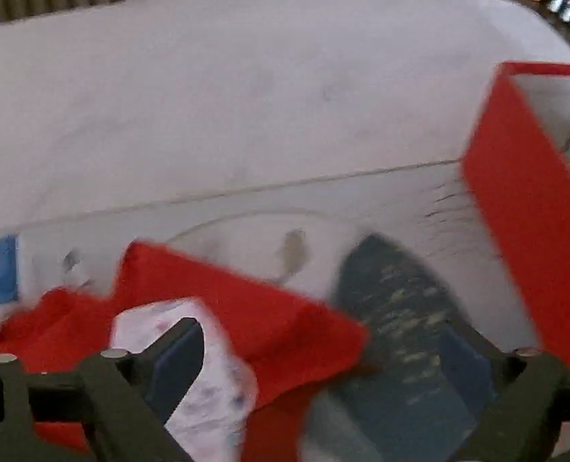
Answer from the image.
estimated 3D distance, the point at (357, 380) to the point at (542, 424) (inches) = 8.7
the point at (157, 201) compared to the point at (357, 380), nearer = point at (357, 380)
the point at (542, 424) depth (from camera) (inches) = 2.9
